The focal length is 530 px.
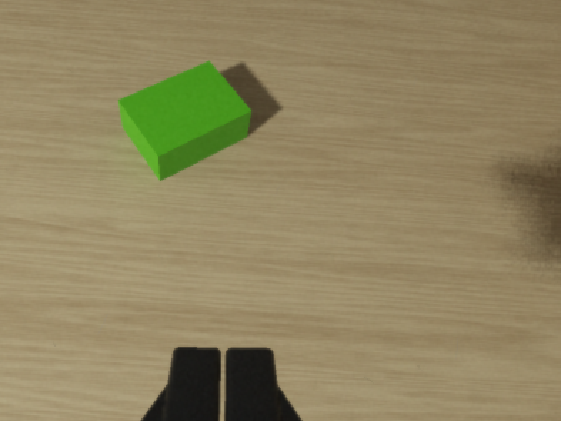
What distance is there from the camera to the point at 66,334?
27.7 cm

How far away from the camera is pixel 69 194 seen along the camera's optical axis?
12.47 inches

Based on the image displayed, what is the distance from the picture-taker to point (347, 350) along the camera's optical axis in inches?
11.79

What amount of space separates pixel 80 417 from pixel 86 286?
70 mm

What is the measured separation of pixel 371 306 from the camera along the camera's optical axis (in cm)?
31.5

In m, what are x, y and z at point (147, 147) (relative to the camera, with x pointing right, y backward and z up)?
(-0.082, -0.317, 0.039)

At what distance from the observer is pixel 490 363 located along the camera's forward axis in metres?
0.310

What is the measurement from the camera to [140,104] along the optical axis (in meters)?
0.323

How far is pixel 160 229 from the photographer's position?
12.43 inches

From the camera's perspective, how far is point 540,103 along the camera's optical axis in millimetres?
416

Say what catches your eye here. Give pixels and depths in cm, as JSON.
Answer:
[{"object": "block", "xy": [184, 119], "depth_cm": 32.3}]

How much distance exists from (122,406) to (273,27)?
294mm

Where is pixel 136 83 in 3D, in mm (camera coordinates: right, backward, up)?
(-103, -366, 90)
